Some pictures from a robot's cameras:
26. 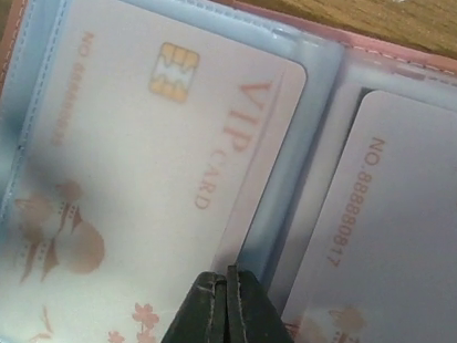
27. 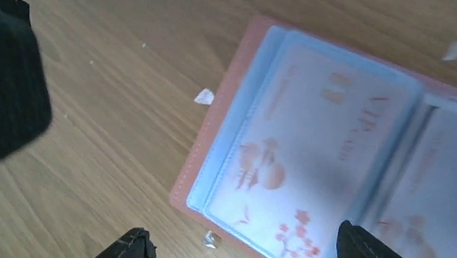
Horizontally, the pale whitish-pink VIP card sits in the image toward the right.
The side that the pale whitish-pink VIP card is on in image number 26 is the left.
